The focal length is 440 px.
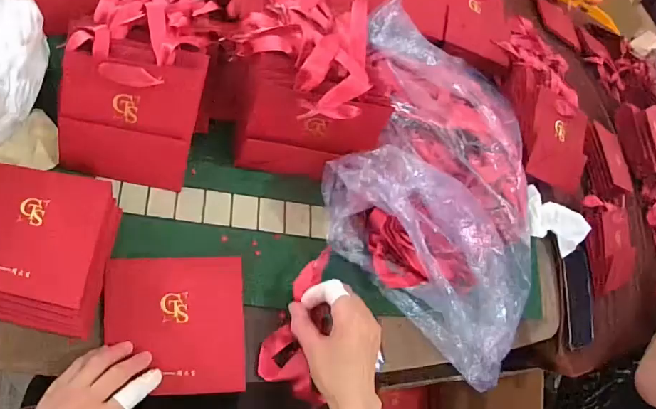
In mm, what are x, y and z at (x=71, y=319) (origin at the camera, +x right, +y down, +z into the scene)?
(-214, 103, 321)

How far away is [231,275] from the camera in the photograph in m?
0.439

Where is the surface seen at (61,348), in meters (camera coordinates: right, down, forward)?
(-0.295, 0.174, 0.419)

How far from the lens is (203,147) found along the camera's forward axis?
1.579 ft

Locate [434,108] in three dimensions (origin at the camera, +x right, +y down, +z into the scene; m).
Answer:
(0.140, -0.116, 0.536)

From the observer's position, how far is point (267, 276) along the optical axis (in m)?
0.459

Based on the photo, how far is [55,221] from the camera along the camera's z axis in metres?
0.347

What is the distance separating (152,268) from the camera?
16.17 inches

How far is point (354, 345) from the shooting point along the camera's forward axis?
377 millimetres

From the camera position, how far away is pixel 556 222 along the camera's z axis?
648mm

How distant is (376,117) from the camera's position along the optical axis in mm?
463

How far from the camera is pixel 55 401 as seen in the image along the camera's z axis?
298mm

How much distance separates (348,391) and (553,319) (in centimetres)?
40.9

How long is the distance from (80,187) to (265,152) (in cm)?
19.6
